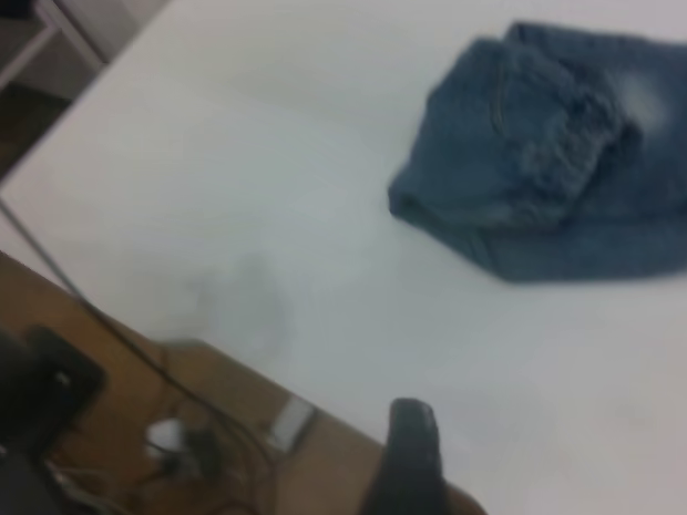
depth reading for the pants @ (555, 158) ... 599 mm
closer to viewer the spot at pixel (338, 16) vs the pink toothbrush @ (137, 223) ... Pink toothbrush not found
